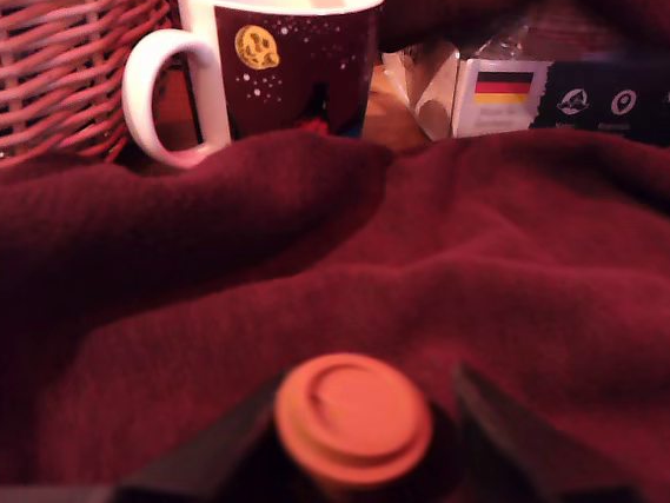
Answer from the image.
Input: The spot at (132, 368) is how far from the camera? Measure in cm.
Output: I'd say 14.2 cm.
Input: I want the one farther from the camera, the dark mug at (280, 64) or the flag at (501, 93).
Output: It's the flag.
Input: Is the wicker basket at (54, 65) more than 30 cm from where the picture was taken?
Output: no
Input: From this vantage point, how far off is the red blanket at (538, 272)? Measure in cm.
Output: The red blanket at (538, 272) sits about 16.4 cm away.
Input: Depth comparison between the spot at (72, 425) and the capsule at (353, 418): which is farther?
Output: The spot at (72, 425) lies farther out.
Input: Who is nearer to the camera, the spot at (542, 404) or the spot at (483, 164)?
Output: That's the spot at (542, 404).
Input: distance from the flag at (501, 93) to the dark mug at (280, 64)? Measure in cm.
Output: Around 11.5 cm, point to point.
